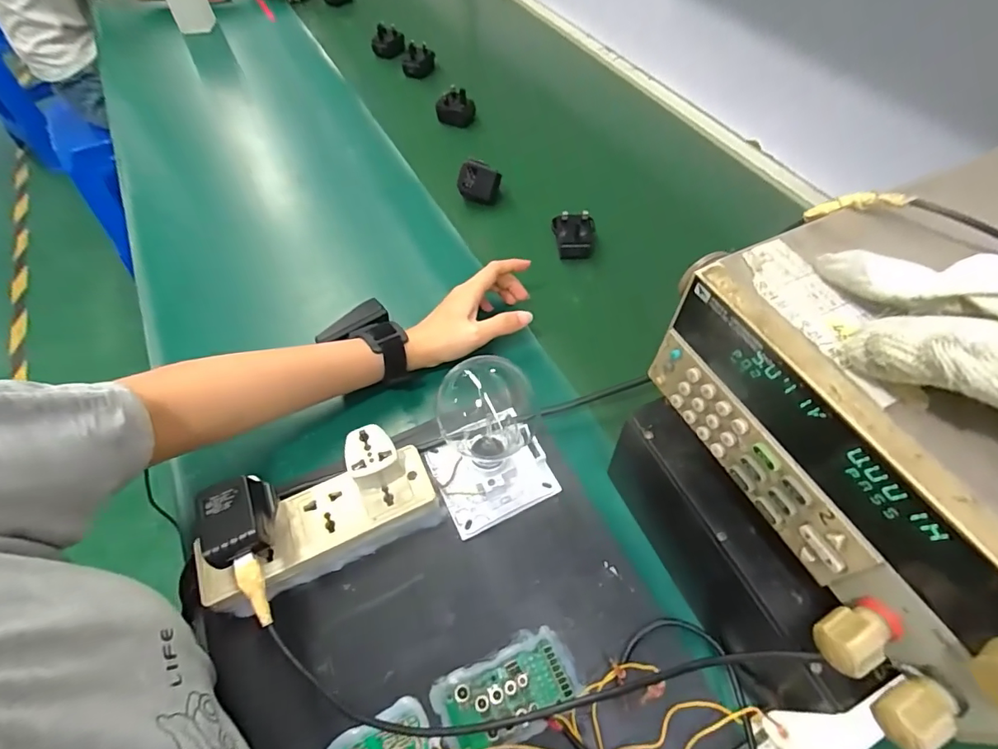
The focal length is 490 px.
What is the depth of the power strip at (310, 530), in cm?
37.2
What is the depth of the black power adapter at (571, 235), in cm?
55.2
